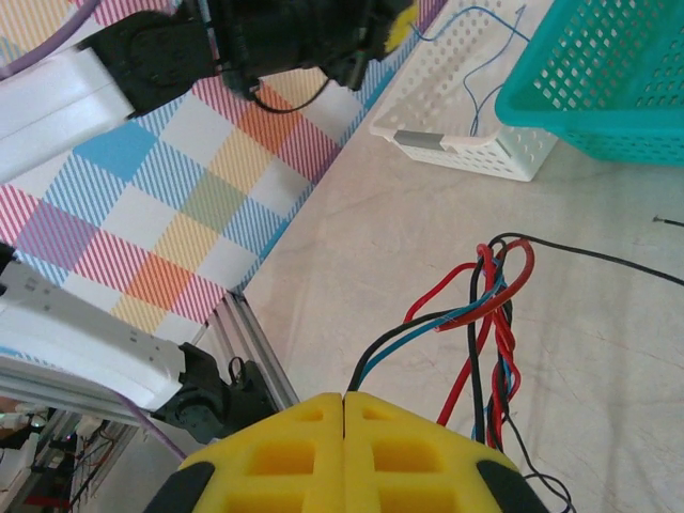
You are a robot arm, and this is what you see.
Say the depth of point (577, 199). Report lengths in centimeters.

The depth is 37.5 cm.

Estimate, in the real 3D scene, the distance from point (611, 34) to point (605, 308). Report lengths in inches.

Just about 9.8 in.

